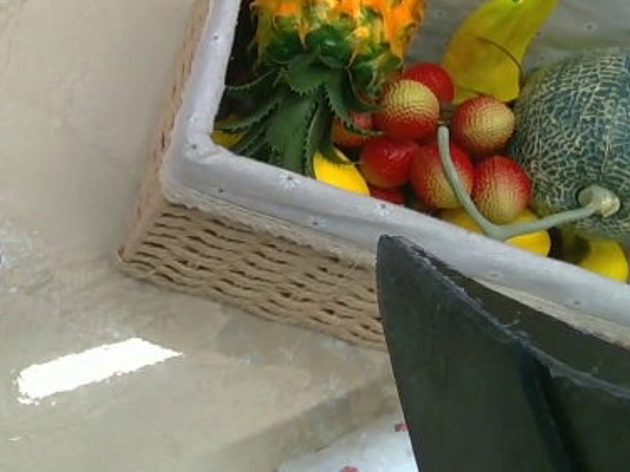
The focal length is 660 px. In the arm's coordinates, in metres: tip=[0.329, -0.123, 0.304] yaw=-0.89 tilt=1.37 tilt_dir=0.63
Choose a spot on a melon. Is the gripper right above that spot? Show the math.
Melon: pixel (624, 121)
Where the gripper would land: (76, 415)
Error right in the image ≈ 0.265 m
Error up in the image ≈ 0.135 m
Image right, in the arm's axes = (cos(yaw), sin(yaw)) = (cos(-0.89), sin(-0.89)) = (0.629, -0.777)
Image up, in the arm's axes = (-sin(yaw), cos(yaw)) = (0.777, 0.629)
Move = error right × image right + error up × image up = 0.265 × (0.629, -0.777) + 0.135 × (0.777, 0.629) = (0.272, -0.121) m
New position = tip + move = (0.329, -0.123) + (0.272, -0.121) = (0.601, -0.244) m
Length of the move = √(0.272² + (-0.121)²) = 0.298 m
Lined up (within 0.02 m)? 0.298 ≥ 0.02, so no
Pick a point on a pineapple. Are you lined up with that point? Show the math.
Pineapple: pixel (337, 10)
Where the gripper would land: (76, 415)
Error right in the image ≈ 0.101 m
Error up in the image ≈ 0.181 m
Image right, in the arm's axes = (cos(yaw), sin(yaw)) = (cos(-0.89), sin(-0.89)) = (0.629, -0.777)
Image up, in the arm's axes = (-sin(yaw), cos(yaw)) = (0.777, 0.629)
Move = error right × image right + error up × image up = 0.101 × (0.629, -0.777) + 0.181 × (0.777, 0.629) = (0.204, 0.035) m
New position = tip + move = (0.329, -0.123) + (0.204, 0.035) = (0.533, -0.088) m
Length of the move = √(0.204² + 0.035²) = 0.207 m
Lined up (within 0.02 m)? 0.207 ≥ 0.02, so no
